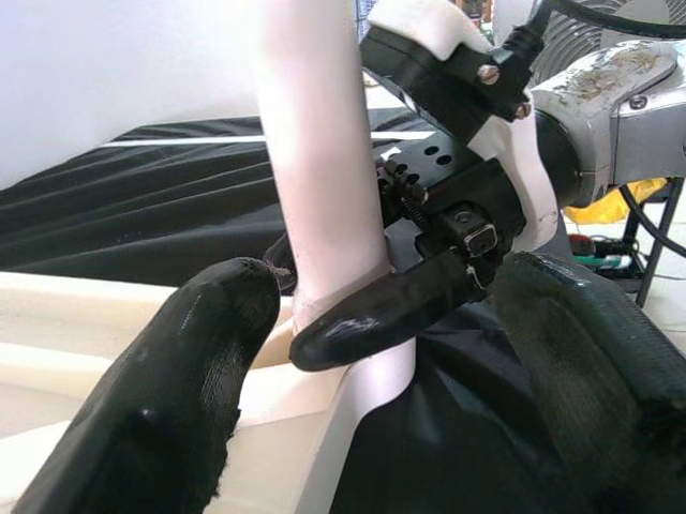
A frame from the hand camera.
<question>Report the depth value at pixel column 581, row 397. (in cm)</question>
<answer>6.7 centimeters.</answer>
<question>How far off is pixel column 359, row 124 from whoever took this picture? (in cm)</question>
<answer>11.6 centimeters.</answer>
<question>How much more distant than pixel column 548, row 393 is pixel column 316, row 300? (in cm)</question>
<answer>6.0 centimeters.</answer>
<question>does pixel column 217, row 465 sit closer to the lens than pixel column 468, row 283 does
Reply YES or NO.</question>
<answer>YES.</answer>
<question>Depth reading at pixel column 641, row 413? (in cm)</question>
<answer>5.7 centimeters.</answer>
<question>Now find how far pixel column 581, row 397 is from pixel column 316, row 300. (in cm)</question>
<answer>8.4 centimeters.</answer>
